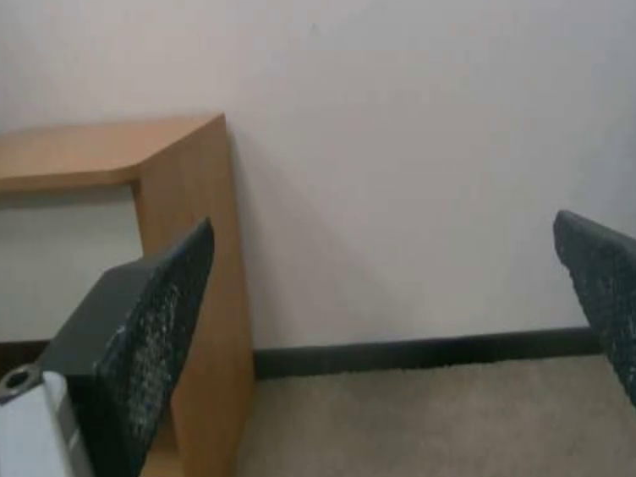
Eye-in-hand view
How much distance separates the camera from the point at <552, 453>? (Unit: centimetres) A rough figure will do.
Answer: 69 centimetres
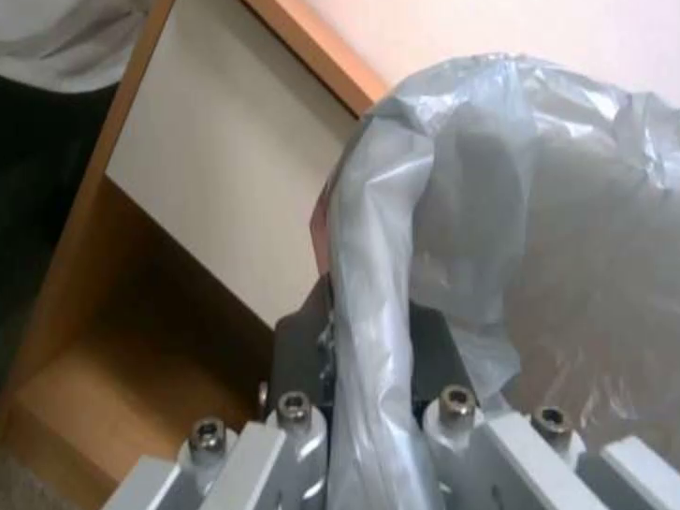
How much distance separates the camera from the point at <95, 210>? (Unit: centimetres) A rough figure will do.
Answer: 38 centimetres
